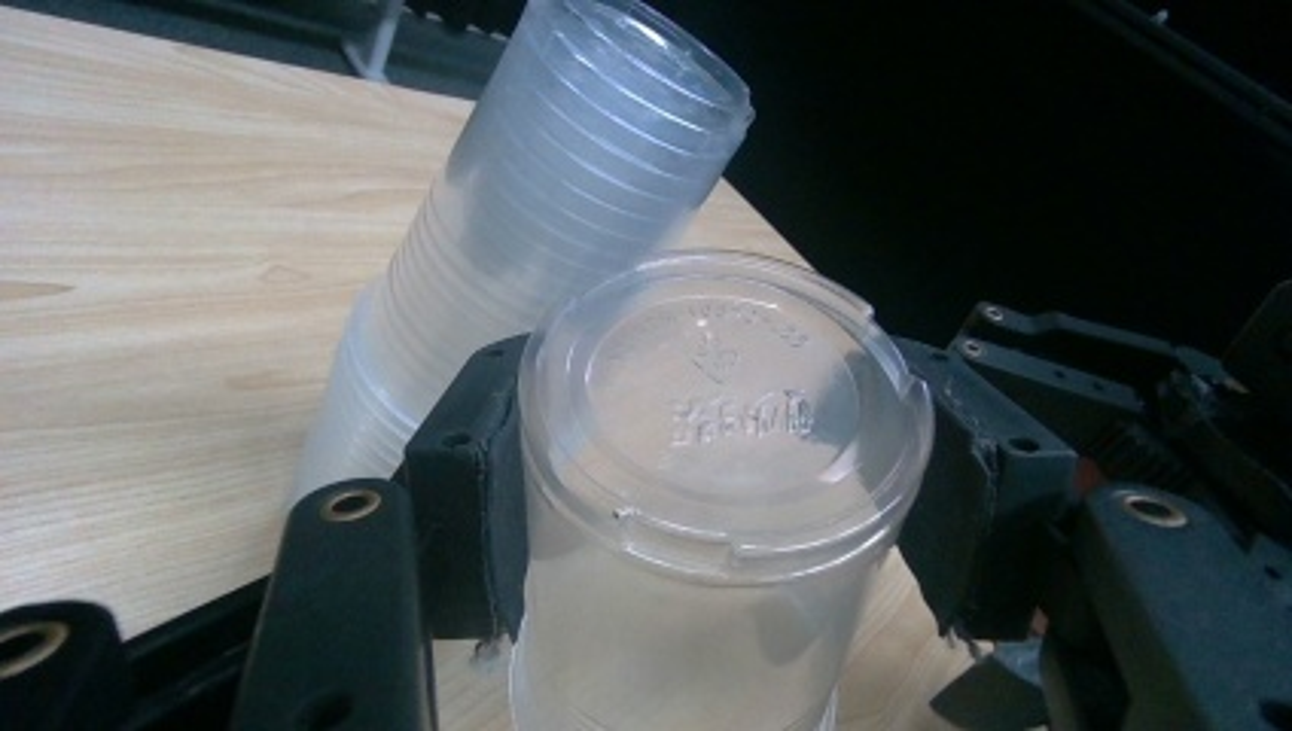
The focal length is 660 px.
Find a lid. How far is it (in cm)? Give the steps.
Position in the image: (723, 400)
Edges: (525, 417), (930, 417)
Size in the image = 930 - 525 = 405 px
Actual size ≈ 5.2 cm
Distance from the camera = focal length × actual size / size in the image = 660 × 5.2 / 405 = 8.5 cm
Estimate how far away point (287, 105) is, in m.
0.38
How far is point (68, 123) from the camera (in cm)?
28.7
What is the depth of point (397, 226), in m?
0.36
